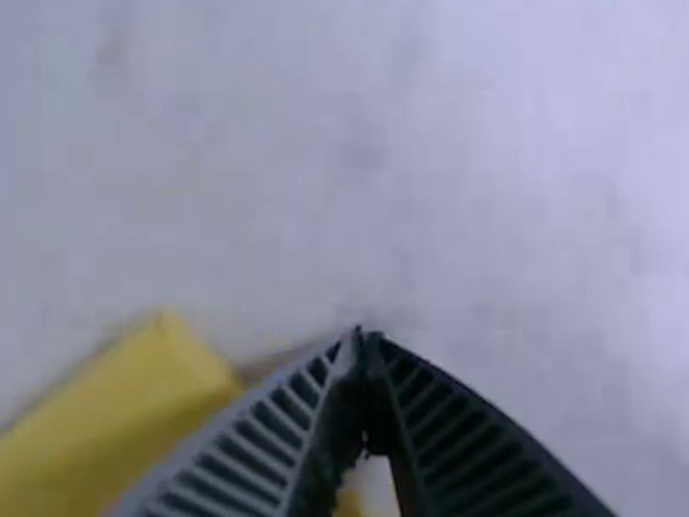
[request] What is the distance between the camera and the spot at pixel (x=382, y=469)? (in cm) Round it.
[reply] 14 cm
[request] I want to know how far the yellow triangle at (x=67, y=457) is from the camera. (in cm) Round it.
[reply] 13 cm
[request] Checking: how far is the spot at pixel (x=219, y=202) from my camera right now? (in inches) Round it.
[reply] 5 in
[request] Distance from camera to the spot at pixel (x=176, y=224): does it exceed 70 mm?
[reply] yes
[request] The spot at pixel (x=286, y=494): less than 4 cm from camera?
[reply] no
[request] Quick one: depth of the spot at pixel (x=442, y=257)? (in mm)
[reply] 138 mm
